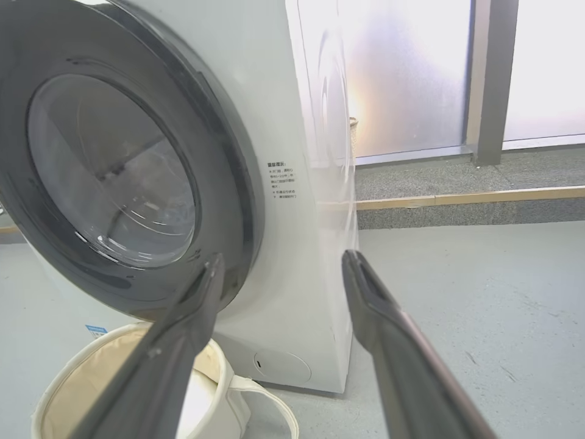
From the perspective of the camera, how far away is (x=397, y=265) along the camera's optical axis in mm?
934

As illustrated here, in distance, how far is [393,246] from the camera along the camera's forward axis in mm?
1024

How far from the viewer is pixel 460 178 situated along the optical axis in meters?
1.11

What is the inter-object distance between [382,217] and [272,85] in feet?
2.84

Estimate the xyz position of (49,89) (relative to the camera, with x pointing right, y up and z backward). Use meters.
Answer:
(-0.351, 0.187, -0.408)

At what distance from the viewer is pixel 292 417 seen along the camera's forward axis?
408 millimetres

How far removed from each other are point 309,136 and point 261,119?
6.0cm

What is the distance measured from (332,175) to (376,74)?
932 mm

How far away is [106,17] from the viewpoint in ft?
0.96

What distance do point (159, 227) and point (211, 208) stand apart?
0.604ft

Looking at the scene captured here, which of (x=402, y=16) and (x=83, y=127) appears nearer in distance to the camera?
(x=83, y=127)

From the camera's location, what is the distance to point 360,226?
1.15 metres

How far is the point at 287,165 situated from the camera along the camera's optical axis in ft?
1.22

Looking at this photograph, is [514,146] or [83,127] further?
[514,146]

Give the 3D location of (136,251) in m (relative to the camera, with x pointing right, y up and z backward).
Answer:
(-0.282, -0.058, -0.530)

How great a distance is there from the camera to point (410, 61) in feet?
3.81

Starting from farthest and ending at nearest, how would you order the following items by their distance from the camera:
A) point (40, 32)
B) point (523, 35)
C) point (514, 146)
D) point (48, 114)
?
1. point (514, 146)
2. point (523, 35)
3. point (48, 114)
4. point (40, 32)

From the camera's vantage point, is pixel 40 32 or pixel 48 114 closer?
pixel 40 32

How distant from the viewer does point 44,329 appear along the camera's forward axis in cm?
94.9

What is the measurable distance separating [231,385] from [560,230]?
42.26 inches

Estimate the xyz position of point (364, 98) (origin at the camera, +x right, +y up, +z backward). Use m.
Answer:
(0.300, 0.507, -1.262)

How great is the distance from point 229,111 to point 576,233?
43.63 inches

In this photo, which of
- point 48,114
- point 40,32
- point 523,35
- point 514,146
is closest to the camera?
point 40,32
